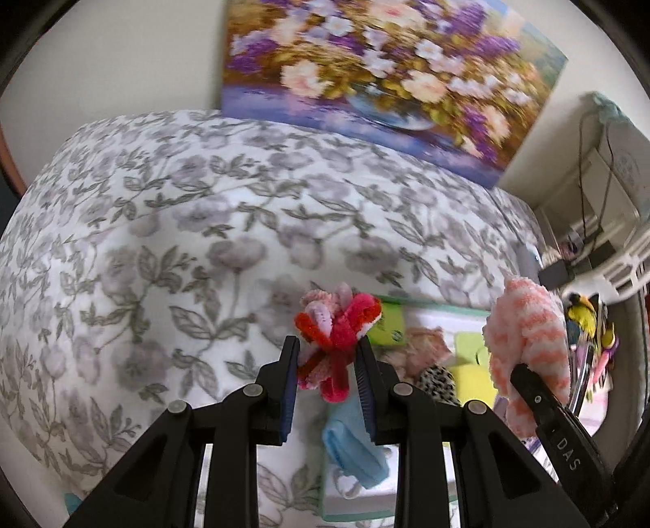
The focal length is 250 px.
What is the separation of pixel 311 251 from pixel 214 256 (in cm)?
11.4

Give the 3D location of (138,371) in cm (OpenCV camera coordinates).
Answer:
(-19.4, 10.8, 18.6)

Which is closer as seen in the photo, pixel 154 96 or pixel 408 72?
pixel 408 72

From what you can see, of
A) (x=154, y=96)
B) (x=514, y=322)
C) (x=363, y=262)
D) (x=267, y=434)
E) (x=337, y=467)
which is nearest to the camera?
(x=267, y=434)

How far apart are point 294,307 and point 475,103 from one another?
461 millimetres

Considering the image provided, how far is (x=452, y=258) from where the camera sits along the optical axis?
335 millimetres

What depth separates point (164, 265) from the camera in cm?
24.7

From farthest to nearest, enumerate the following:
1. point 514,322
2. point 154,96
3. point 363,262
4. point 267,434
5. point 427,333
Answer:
point 154,96, point 363,262, point 427,333, point 514,322, point 267,434

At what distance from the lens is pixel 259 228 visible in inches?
11.56

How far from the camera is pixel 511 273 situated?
0.356 meters

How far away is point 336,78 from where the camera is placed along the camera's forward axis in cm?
33.8

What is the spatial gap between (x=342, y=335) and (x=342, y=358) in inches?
0.45

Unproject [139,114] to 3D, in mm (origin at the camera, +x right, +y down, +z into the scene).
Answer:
(-435, -364, 386)

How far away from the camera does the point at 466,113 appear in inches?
13.54

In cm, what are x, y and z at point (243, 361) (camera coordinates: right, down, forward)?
(-7.9, 9.3, 22.0)

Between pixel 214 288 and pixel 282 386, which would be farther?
pixel 214 288

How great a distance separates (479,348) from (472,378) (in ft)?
0.229

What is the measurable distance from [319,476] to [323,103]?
1.744 feet

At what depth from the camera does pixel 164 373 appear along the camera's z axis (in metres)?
0.194

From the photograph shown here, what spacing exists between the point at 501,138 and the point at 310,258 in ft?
1.474

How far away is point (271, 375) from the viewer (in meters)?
0.082

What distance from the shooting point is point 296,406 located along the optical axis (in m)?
0.209

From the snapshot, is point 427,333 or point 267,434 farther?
point 427,333
